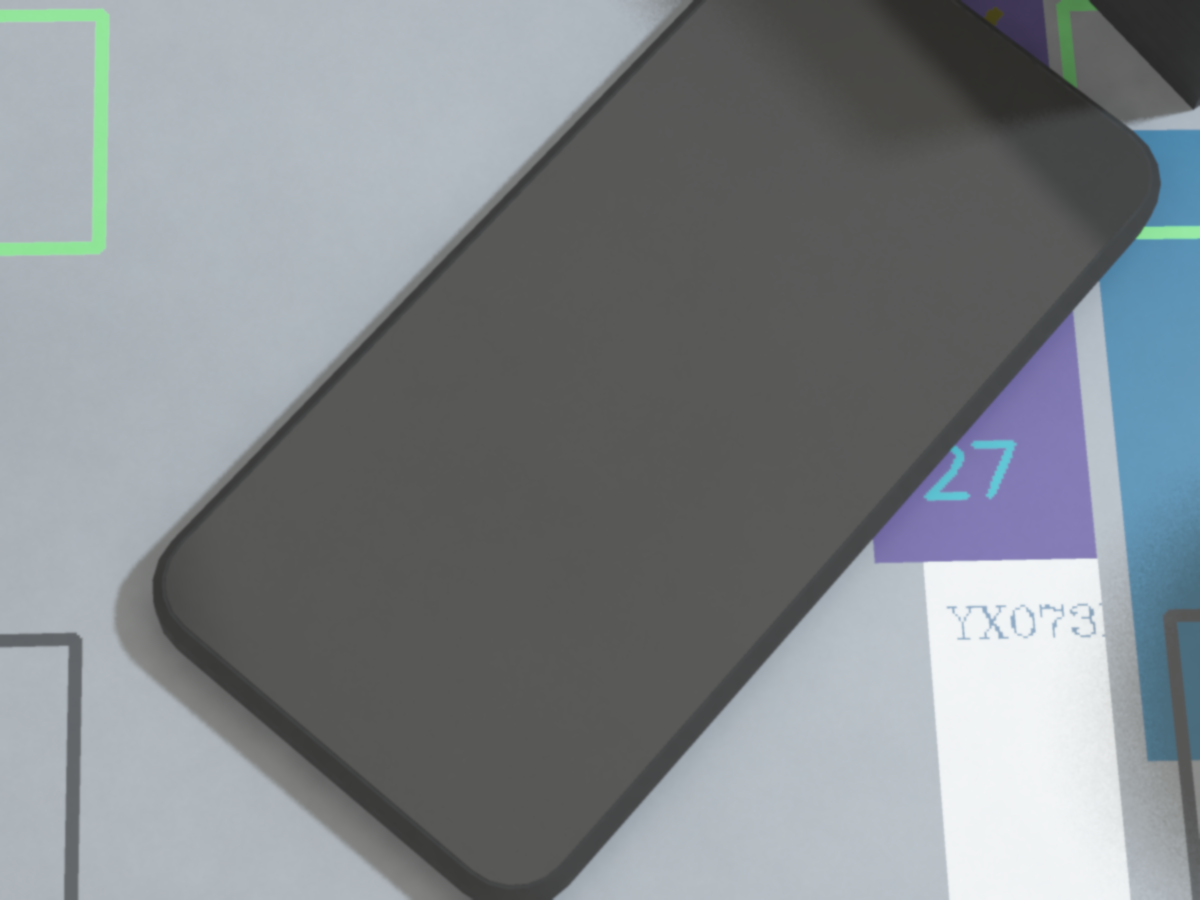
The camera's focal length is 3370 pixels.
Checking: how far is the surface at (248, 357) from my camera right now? about 492 millimeters
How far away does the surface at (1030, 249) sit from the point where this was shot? about 495 millimeters
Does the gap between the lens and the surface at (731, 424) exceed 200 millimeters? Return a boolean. true
